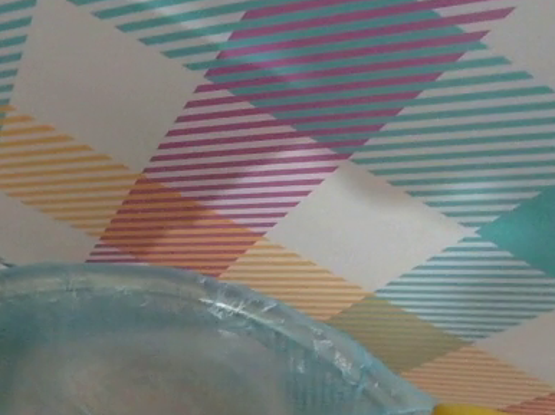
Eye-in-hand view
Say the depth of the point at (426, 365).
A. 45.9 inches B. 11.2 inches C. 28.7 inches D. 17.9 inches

D.

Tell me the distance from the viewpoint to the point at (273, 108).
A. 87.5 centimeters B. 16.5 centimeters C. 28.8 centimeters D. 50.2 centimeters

C.

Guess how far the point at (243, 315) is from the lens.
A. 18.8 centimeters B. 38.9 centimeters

A.

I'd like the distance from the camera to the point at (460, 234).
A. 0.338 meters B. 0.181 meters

A.

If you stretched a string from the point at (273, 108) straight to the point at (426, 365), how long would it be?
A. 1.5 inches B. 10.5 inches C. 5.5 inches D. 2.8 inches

B.

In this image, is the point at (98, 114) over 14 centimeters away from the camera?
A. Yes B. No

A.

